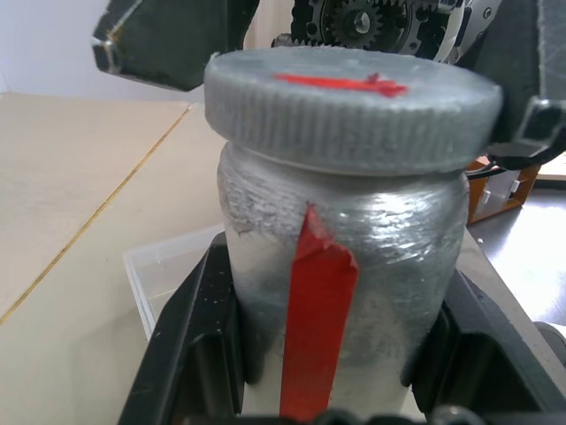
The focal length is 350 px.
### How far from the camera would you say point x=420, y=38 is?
11.5 cm

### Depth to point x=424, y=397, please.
6.9 cm

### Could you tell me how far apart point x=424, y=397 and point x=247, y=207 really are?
5.2 cm

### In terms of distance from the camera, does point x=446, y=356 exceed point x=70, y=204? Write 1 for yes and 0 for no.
0

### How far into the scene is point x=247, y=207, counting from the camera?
5.7 cm

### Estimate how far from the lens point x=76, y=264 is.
28.8 cm

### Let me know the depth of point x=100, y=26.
6.1 cm

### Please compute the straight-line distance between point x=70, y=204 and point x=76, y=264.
10.5 cm

